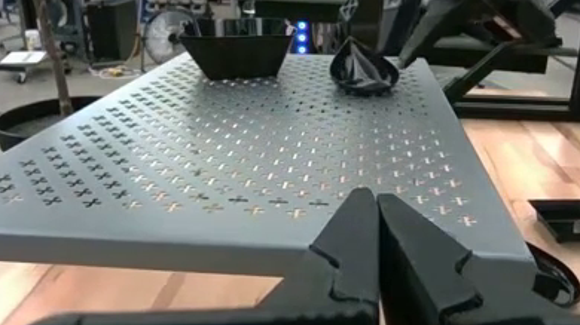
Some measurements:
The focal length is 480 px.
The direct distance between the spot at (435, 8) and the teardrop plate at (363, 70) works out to 7.4 cm.
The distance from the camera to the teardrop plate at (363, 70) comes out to 33.1 cm.
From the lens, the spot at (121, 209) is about 16.8 cm away.
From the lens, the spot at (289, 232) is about 15.7 cm away.
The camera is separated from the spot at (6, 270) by 41.1 cm.
